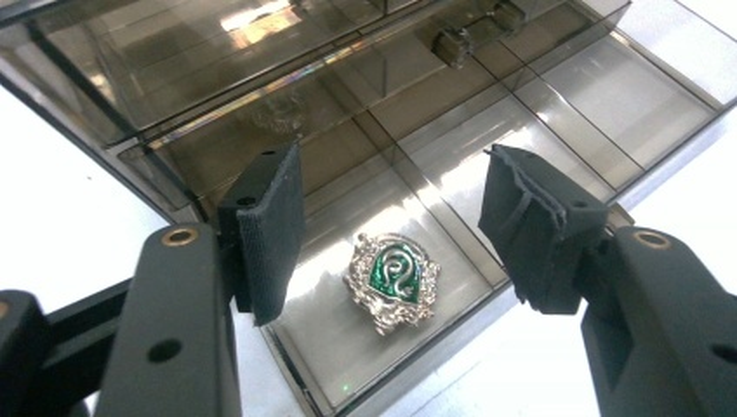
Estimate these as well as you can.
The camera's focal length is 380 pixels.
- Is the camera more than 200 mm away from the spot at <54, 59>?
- No
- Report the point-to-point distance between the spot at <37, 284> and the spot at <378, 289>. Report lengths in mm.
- 130 mm
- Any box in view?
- Yes
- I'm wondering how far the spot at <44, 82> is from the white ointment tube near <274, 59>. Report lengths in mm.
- Not in view
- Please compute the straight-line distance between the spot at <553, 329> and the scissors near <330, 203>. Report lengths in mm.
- Not in this picture
